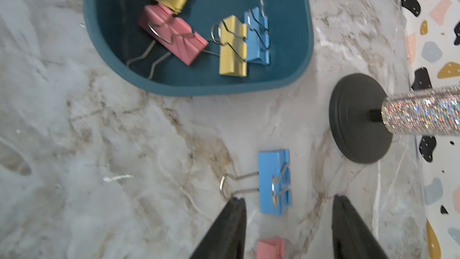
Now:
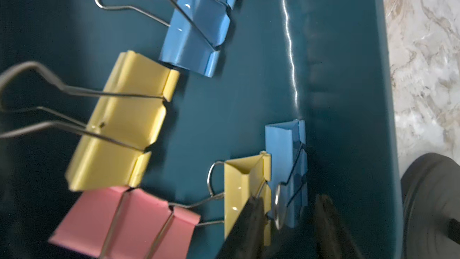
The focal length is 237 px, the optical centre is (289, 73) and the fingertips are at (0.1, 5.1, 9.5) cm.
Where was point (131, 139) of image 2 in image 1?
out of view
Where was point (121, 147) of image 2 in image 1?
out of view
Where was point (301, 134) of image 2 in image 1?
[265, 23]
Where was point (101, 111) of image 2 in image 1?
out of view
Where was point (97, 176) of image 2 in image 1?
out of view
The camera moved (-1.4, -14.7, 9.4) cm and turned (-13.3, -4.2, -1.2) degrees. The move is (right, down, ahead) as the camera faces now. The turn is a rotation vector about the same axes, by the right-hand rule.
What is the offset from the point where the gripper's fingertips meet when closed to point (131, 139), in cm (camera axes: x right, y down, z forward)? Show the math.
In image 1: out of view, so can't triangulate
Depth by eye ≈ 10.2 cm
Right of the camera = (x - centre x) × depth / focal length = (131 - 289) × 10.2 / 237 = -6.8 cm
Down from the camera = (y - centre y) × depth / focal length = (139 - 73) × 10.2 / 237 = 2.8 cm
Offset = (right, down, depth) - fingertips = (-6.8, 2.8, 10.2) - (0.1, 5.1, 9.5) = (-6.9, -2.3, 0.7) cm
If I closed now, would that point be between the fingertips? no
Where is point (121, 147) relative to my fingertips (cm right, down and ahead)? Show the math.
In image 1: out of view, so can't triangulate
Depth by eye ≈ 9.8 cm
Right of the camera ≈ -7.0 cm
Down from the camera ≈ 2.9 cm
Offset = (right, down, depth) - fingertips = (-7.0, 2.9, 9.8) - (0.1, 5.1, 9.5) = (-7.1, -2.2, 0.3) cm
If I closed now, would that point be between the fingertips? no
